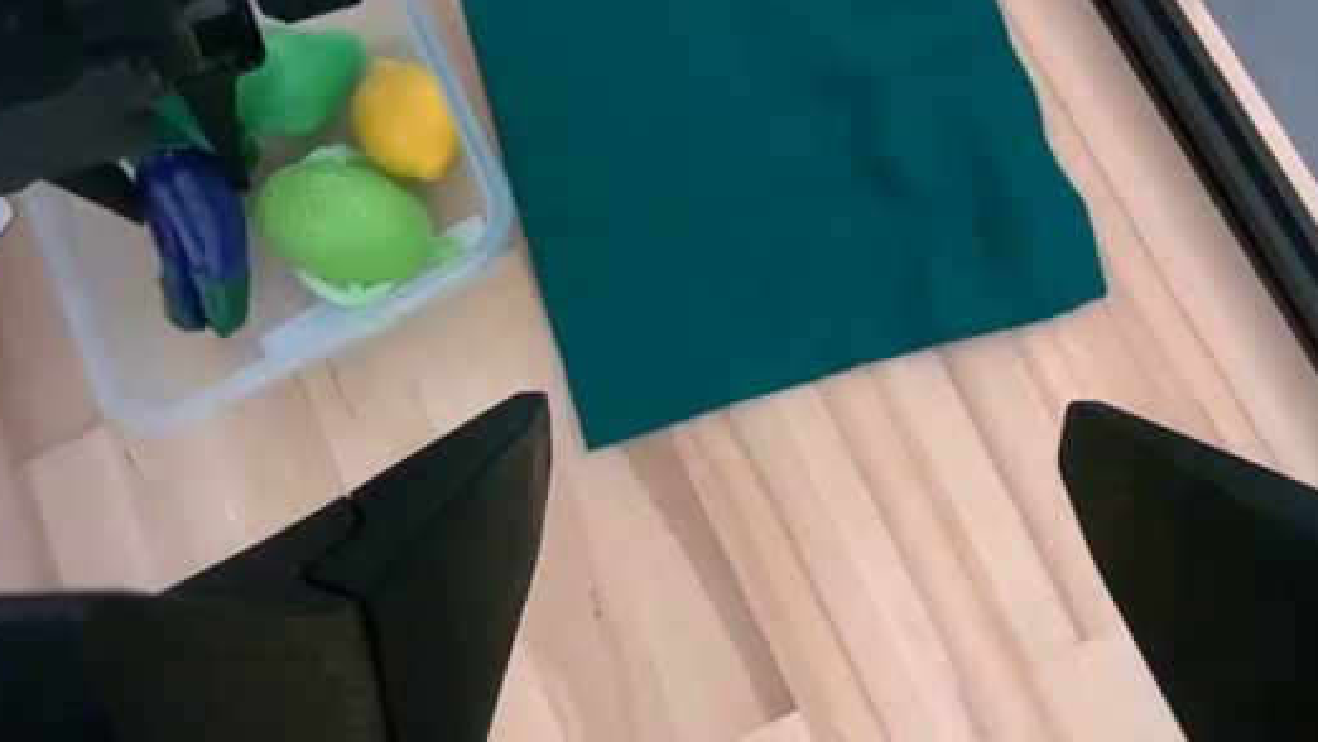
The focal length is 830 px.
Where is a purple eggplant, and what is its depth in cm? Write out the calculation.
Pixel: (188, 241)
Edges: (178, 149), (223, 337)
Apparent size = √((223 - 178)² + (337 - 149)²) = 193 px
Physical size ≈ 7.2 cm
Distance from the camera = focal length · physical size / apparent size = 830 · 7.2 / 193 = 31.0 cm
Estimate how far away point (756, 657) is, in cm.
33.4
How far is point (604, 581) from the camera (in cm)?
34.1
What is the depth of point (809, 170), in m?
0.356
